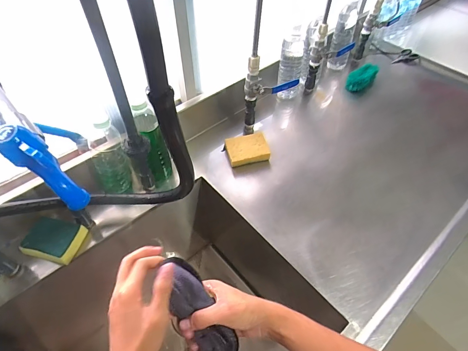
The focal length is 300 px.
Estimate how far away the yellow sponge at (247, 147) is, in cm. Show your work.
Edge pixels: (227, 154), (268, 144)
True size ~ 10.4 cm
Size in pixels = sqrt((268 - 227)**2 + (154 - 144)**2) = 42 px
Depth = focal length * true size / size in pixels = 300 * 10.4 / 42 = 74.3 cm
